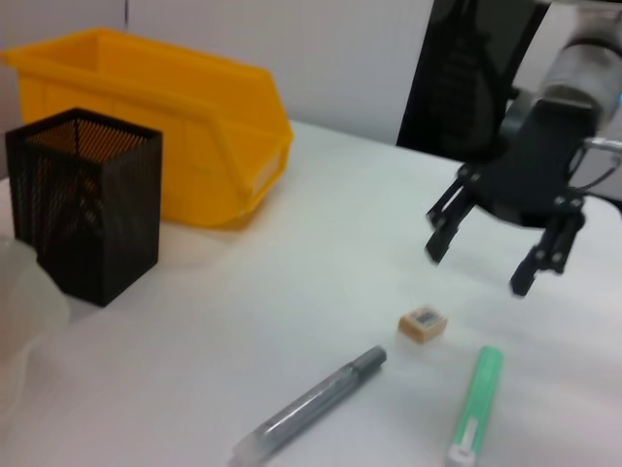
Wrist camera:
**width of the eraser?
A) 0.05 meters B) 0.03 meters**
B

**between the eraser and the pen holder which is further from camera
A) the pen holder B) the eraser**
B

